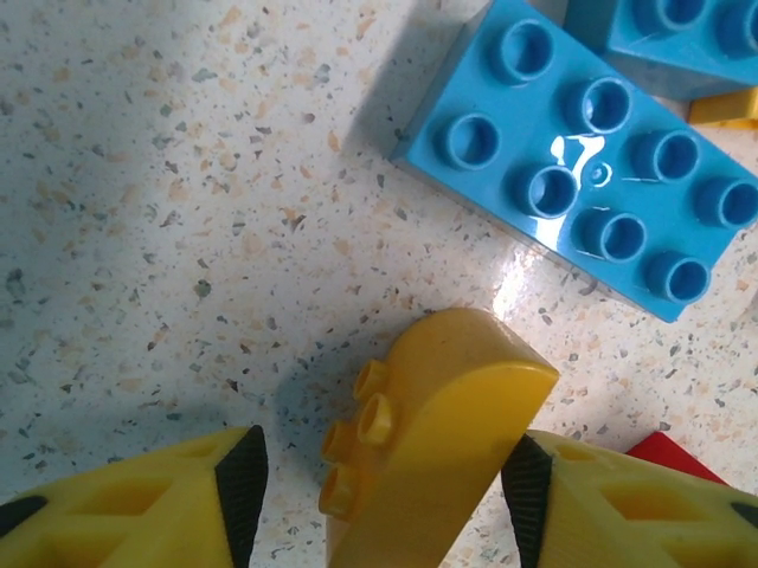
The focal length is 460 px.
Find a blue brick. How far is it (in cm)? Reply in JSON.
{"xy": [527, 124], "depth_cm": 7.8}
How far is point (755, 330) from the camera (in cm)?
11.6
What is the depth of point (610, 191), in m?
0.083
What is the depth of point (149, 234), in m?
0.093
